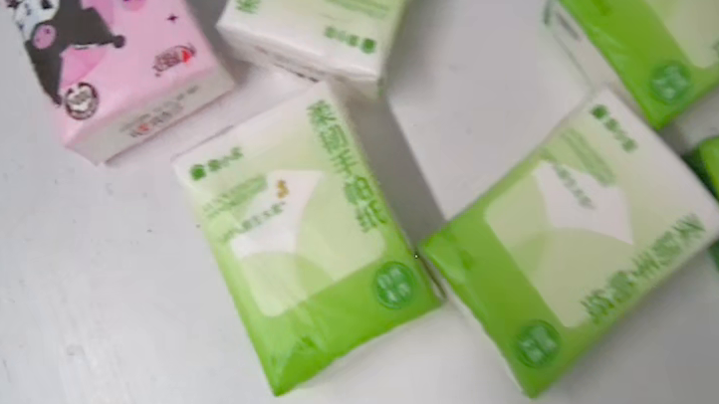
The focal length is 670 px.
### Whats the length of the loose pocket tissues @ (569, 241)
(1) 0.038 m
(2) 0.072 m
2

